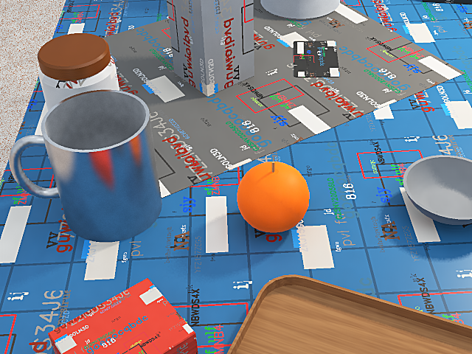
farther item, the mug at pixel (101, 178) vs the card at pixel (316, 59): the card
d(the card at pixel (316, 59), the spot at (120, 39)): 258 millimetres
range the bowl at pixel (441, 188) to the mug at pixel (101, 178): 313 millimetres
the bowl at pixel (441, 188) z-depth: 617 millimetres
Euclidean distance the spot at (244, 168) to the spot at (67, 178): 186 millimetres
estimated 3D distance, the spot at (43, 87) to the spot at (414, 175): 351 millimetres
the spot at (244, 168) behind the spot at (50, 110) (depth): 93 millimetres
